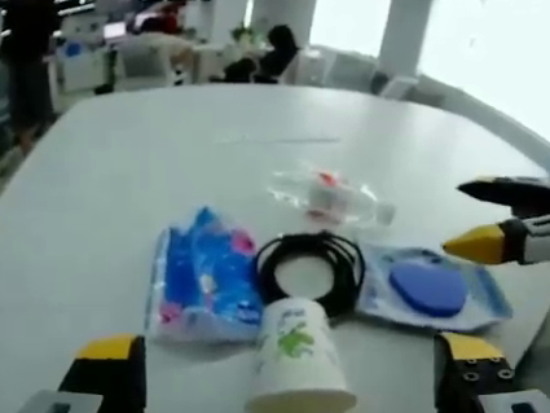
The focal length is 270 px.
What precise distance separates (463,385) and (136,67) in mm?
2393

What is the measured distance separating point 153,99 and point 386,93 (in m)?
1.167

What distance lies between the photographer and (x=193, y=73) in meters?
2.673

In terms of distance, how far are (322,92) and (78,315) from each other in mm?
1153

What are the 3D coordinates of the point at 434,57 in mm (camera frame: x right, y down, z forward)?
(1580, -1540, 2146)

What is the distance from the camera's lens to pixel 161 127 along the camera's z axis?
575 mm

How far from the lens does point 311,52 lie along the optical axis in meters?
3.031

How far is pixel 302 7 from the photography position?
12.687ft

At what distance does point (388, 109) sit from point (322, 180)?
0.931m

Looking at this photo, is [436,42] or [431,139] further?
[436,42]

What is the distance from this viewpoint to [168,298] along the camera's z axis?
0.212m

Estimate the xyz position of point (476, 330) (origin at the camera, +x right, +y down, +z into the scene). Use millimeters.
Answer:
(230, 140, 227)

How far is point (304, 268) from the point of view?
290 millimetres

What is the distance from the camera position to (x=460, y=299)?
251mm

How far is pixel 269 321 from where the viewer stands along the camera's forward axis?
0.611 feet

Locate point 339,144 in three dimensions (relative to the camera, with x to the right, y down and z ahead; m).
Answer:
(0.146, -0.142, 0.603)

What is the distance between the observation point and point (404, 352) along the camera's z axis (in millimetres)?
210

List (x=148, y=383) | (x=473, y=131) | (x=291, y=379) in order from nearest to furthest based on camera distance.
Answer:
(x=291, y=379) < (x=148, y=383) < (x=473, y=131)

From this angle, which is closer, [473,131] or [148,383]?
[148,383]

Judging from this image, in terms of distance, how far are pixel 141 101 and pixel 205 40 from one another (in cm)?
522.8

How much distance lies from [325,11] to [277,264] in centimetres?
448.8

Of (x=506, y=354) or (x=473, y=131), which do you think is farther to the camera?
(x=473, y=131)

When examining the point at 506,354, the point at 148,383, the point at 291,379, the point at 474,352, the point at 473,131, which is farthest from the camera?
the point at 473,131
